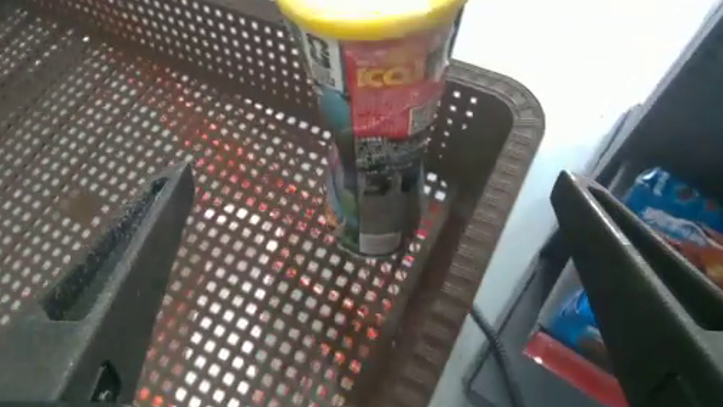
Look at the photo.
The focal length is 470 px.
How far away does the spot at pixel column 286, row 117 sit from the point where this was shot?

386 mm

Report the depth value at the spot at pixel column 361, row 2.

137 mm

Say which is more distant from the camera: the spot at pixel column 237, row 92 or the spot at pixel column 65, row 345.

the spot at pixel column 237, row 92

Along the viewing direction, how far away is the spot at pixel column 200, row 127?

385 mm

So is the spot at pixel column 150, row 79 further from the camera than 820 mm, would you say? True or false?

false

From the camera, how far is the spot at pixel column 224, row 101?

395 mm

